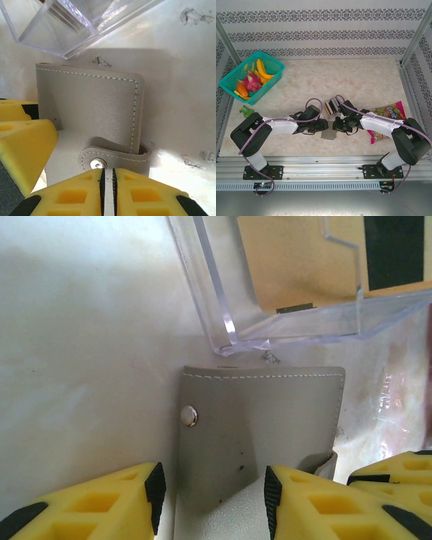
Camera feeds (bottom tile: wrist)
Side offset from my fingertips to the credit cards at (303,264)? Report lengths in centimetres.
2.9 cm to the right
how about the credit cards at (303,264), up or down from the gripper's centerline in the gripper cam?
up
